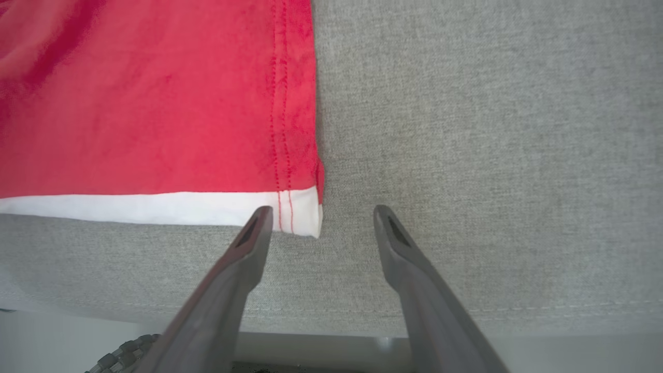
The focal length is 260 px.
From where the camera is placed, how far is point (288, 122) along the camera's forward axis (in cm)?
11.6

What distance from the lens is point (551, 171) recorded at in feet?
0.33

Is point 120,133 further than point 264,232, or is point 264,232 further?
point 120,133

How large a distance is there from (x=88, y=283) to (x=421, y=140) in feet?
0.73

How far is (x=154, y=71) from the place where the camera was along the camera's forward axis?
0.13m

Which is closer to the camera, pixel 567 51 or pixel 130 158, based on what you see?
pixel 567 51

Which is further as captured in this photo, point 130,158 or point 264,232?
point 130,158

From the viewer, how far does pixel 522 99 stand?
0.10m

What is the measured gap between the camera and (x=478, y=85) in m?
0.10

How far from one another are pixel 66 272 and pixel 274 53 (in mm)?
199

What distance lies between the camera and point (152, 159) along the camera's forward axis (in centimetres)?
13.3

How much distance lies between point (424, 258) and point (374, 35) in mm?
95

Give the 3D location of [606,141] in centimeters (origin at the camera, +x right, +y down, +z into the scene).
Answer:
(10.9, -1.7, 9.5)

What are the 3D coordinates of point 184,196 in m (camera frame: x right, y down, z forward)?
(-0.075, 0.005, 0.130)

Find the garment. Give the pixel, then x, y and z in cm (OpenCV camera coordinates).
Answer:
(155, 103), at (-9.2, -4.3, 13.1)

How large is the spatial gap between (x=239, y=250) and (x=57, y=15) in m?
0.18

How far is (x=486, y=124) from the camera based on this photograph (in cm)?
10.4

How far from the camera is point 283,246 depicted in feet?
0.41
